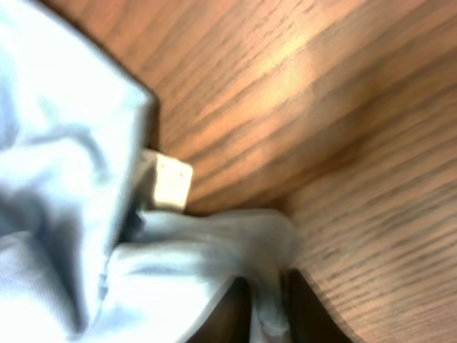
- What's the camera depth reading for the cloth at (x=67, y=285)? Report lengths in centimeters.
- In camera coordinates, the cloth at (x=67, y=285) has a depth of 15.4 cm.
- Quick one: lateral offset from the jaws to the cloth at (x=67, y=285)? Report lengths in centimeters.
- The lateral move that lines the hand up with the cloth at (x=67, y=285) is 10.2 cm to the left.
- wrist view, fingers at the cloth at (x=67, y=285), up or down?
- To aim directly at the cloth at (x=67, y=285), the end effector must shift, in its own camera frame, down.
